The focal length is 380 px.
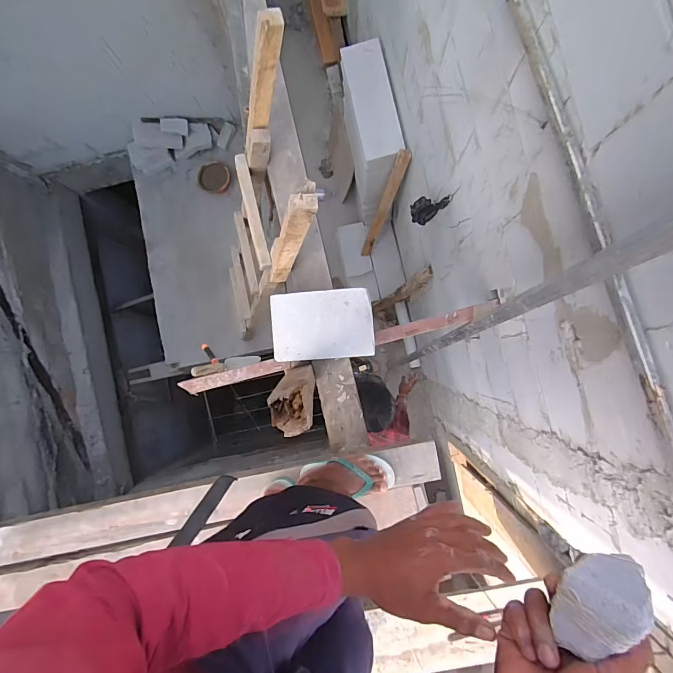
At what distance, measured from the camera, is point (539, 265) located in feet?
2.92

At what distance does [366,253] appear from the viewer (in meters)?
2.71

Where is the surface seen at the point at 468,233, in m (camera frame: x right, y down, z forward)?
(0.455, -0.354, 1.319)

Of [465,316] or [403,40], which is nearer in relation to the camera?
[465,316]

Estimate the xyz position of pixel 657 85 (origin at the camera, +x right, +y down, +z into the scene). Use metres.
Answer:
(0.426, -0.333, 0.507)

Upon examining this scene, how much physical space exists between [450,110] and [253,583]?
137.4 centimetres

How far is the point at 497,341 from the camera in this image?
1261mm

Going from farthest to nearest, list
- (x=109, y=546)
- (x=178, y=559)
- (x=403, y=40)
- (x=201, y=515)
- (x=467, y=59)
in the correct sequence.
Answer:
1. (x=403, y=40)
2. (x=109, y=546)
3. (x=467, y=59)
4. (x=201, y=515)
5. (x=178, y=559)

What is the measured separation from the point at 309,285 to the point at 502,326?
61.3 centimetres

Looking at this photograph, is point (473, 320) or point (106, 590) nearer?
point (106, 590)

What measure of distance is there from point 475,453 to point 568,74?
1641 mm

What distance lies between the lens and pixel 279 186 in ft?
3.96

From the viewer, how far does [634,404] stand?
0.69 meters

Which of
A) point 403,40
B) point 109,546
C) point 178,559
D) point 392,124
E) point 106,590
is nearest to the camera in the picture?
point 106,590

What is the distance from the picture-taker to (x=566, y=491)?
1011 millimetres

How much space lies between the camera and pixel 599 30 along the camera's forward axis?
57.9cm

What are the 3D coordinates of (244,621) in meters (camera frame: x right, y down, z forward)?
(-0.078, 0.240, 0.323)

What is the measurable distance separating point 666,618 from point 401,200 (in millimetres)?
2119

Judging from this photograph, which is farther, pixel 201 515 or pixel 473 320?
pixel 473 320

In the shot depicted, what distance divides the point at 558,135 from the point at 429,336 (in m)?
2.11

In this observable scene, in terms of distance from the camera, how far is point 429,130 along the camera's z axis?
1476mm

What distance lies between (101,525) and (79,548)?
0.10 m

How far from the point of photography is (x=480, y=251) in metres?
1.25
